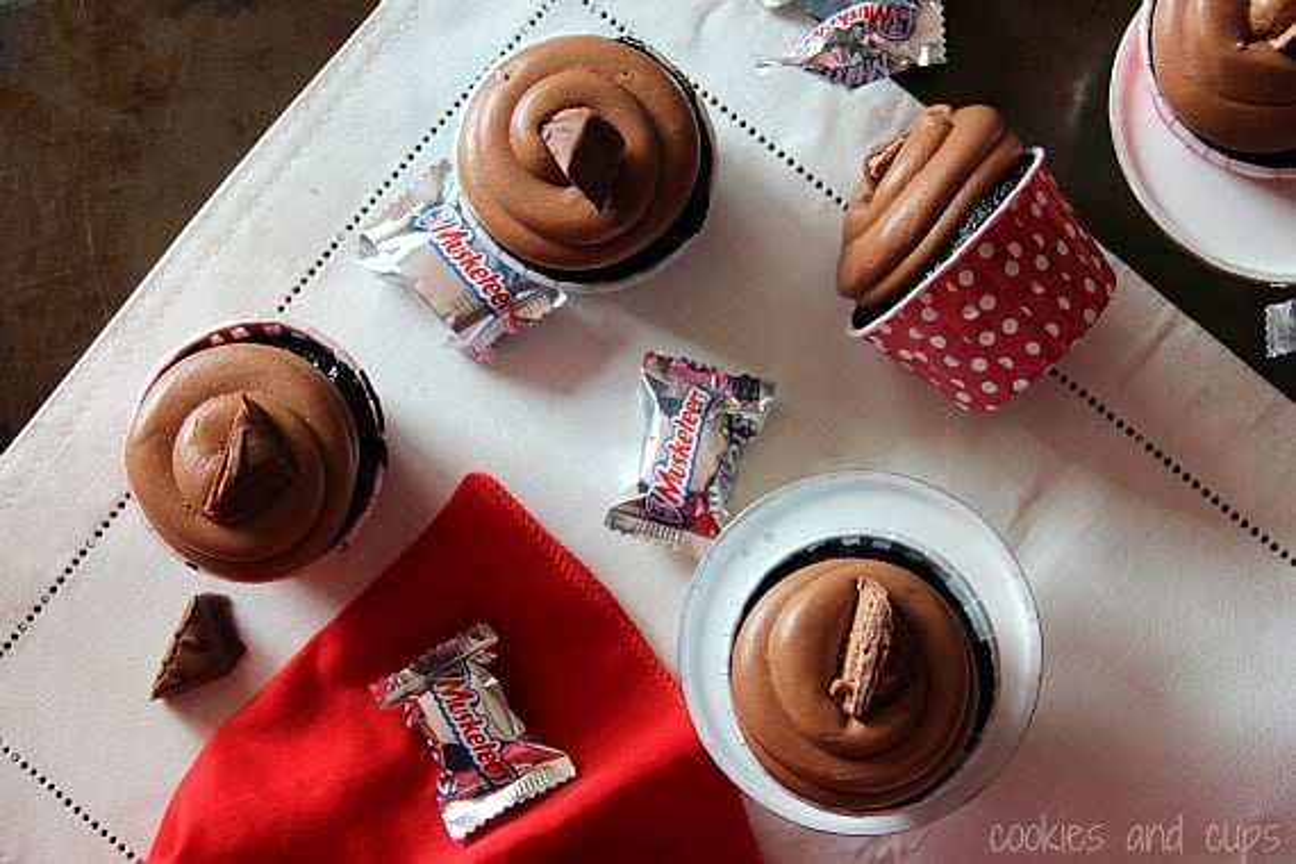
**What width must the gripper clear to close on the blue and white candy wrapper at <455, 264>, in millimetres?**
28 mm

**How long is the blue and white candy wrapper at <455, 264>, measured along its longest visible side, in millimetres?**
56 mm

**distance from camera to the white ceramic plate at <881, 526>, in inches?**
30.3 in

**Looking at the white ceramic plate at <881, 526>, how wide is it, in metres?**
0.105 m

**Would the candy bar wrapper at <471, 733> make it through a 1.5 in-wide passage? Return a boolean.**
true

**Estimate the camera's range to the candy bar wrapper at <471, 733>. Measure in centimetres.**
79.8 cm

